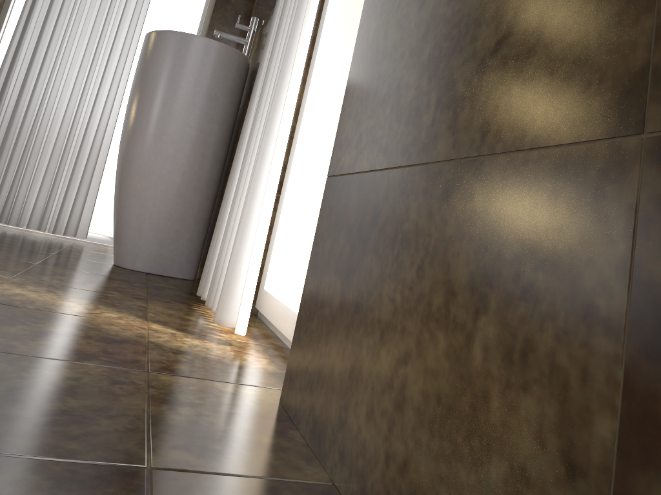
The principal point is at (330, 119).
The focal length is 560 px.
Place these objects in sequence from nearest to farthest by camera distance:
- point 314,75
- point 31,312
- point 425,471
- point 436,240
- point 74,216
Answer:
point 425,471 → point 436,240 → point 31,312 → point 314,75 → point 74,216

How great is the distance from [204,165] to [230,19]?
119 cm

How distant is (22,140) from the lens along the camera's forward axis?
8.55 ft

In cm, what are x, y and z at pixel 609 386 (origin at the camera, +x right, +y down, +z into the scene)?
(16, 15, 32)

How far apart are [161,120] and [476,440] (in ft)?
5.96

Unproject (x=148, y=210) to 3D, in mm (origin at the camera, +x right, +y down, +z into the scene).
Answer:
(-667, 333, 2040)

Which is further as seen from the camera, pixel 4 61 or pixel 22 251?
pixel 4 61

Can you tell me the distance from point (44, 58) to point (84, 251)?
973 mm

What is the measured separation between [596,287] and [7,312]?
108 cm

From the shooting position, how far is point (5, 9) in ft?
9.31

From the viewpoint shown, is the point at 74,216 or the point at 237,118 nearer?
the point at 237,118

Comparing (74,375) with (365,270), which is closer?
(365,270)

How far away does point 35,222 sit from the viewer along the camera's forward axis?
2.57 meters

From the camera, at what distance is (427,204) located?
579mm

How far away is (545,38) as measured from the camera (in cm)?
46

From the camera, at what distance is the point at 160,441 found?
24.6 inches

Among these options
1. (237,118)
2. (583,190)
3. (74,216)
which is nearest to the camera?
(583,190)

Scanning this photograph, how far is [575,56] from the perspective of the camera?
420 millimetres

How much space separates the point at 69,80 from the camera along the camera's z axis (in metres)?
2.72

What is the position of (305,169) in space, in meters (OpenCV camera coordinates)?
(-0.08, 0.15, 1.71)

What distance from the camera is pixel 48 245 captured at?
2.25 meters

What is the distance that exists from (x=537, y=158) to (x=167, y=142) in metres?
1.79

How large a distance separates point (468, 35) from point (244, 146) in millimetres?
1092
